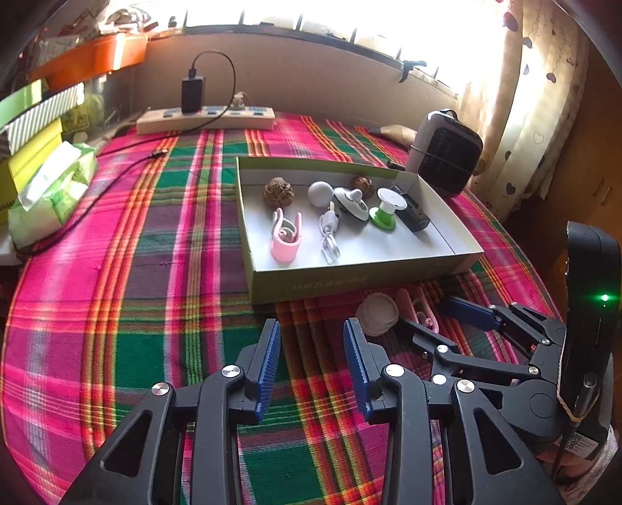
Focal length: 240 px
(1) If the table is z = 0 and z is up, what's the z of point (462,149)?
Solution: 9.7 cm.
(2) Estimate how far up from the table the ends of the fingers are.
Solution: 2.4 cm.
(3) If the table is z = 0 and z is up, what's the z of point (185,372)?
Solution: 0.0 cm.
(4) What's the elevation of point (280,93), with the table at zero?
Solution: 3.7 cm.
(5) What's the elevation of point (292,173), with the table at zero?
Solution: 1.9 cm.
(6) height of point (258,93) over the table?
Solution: 3.1 cm.
